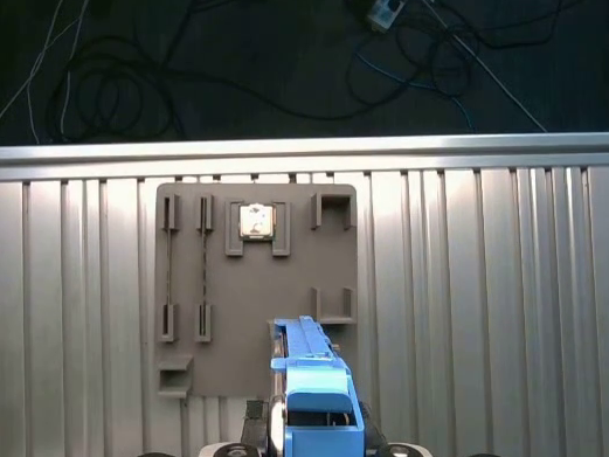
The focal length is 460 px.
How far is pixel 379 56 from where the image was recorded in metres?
1.337

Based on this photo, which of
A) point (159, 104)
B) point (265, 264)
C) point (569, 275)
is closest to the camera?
point (265, 264)

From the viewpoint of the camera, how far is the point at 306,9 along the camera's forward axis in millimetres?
1328

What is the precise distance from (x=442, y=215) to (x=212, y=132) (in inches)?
36.42

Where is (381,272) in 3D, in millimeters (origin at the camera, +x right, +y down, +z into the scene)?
(80, 47, 488)

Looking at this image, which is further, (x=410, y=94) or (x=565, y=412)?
(x=410, y=94)

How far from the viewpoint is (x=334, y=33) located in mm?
1331

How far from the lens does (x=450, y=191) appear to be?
50.1 centimetres

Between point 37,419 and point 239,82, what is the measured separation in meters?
1.052

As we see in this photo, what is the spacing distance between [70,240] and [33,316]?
87 mm

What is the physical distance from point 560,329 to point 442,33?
108.5cm

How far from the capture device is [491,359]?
19.22 inches

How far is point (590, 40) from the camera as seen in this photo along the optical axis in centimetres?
137.0

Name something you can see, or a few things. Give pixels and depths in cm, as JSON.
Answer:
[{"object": "small square chip", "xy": [256, 222], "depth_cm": 46.2}, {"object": "grey plate", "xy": [254, 346], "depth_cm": 46.4}]

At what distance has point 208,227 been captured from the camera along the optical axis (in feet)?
1.482

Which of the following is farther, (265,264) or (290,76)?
(290,76)

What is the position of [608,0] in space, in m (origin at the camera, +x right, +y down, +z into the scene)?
(0.862, -0.647, 1.379)

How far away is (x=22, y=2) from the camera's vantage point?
4.195ft
